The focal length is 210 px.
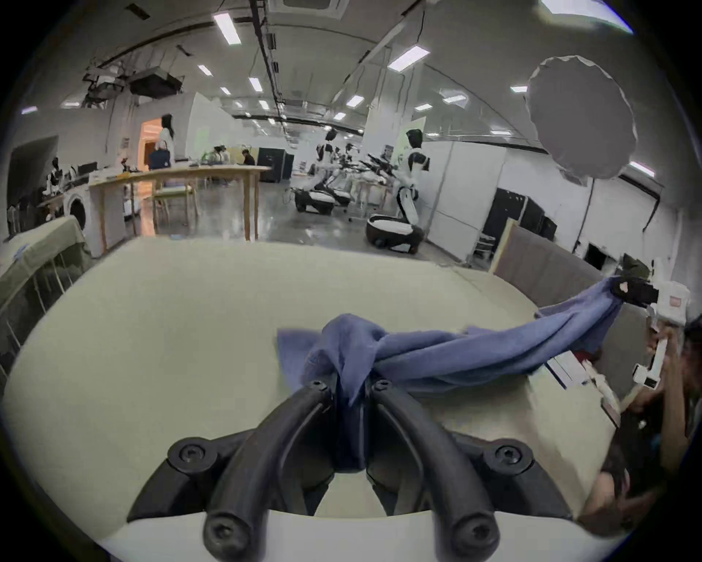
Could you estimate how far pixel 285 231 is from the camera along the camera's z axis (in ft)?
8.014

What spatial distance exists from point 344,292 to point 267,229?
7.087ft

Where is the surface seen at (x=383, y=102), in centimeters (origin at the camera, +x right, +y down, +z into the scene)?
(86.5, -484.1, 422.2)

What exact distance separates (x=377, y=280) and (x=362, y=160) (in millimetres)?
2211

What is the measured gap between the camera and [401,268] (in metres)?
0.862

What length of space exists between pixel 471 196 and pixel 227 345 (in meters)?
3.131

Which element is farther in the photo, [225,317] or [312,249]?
[312,249]

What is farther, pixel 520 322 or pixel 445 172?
pixel 445 172

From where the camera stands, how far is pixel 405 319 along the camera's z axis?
0.537 metres

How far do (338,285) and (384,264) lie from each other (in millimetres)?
304

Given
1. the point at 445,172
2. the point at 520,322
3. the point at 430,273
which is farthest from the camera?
the point at 445,172

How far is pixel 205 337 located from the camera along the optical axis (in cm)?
33.1

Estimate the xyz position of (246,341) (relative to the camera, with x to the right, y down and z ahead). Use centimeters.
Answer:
(-20.1, 11.4, 35.6)

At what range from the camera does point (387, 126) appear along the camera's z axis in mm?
4591

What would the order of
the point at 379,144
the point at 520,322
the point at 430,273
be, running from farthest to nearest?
the point at 379,144, the point at 430,273, the point at 520,322

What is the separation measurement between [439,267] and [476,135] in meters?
9.145

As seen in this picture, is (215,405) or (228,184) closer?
(215,405)

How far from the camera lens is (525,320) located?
66.7 centimetres

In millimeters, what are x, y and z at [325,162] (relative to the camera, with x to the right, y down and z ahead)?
(-433, -1969, 3062)

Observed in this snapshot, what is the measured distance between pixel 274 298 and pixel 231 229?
2.175 m

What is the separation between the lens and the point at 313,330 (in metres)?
0.429

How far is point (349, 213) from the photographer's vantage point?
404.6 centimetres

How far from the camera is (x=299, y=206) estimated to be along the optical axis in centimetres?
332.1
